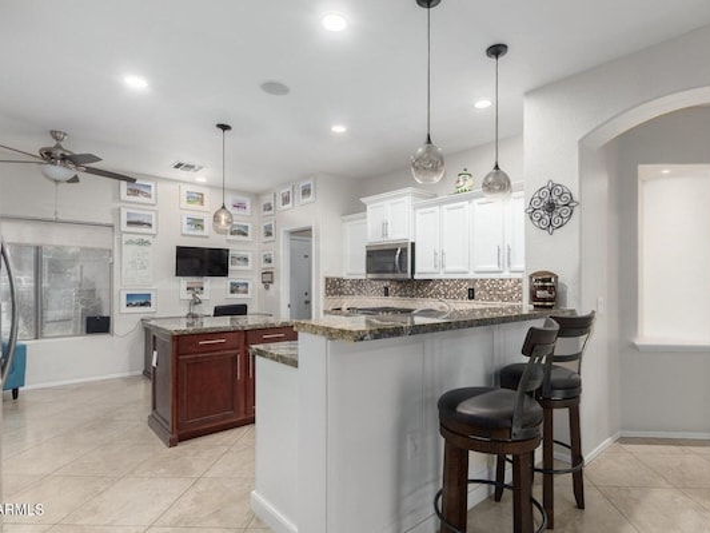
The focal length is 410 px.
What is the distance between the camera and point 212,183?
669 centimetres

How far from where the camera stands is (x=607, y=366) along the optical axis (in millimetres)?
3173

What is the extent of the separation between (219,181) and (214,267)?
137 cm

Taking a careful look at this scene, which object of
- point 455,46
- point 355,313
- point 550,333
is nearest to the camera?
point 550,333

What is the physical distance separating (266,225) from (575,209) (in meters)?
5.30

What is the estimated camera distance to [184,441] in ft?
11.2

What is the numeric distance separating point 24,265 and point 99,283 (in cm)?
82

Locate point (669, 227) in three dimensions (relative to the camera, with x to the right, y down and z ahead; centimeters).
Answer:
(291, -36, 358)

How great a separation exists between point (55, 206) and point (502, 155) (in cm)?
561

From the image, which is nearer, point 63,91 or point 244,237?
point 63,91

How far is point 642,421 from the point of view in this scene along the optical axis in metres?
3.31

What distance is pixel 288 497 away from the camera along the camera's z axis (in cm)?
208

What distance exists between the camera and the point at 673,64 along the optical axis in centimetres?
243

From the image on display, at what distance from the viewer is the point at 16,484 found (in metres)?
2.76

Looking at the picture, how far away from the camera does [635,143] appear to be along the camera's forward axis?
3.38 meters

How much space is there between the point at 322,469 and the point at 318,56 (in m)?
2.58

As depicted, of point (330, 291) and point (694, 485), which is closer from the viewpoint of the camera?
point (694, 485)

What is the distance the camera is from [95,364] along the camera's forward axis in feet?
18.9

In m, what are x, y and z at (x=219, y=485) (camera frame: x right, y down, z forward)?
(-0.86, 1.40, 2.69)

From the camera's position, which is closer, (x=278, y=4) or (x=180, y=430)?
(x=278, y=4)

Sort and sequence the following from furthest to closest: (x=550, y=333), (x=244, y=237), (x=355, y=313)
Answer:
(x=244, y=237), (x=355, y=313), (x=550, y=333)

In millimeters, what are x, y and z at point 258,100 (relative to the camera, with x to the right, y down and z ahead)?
(-833, -1445, 3637)

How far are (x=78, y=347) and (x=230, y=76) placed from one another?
4428mm
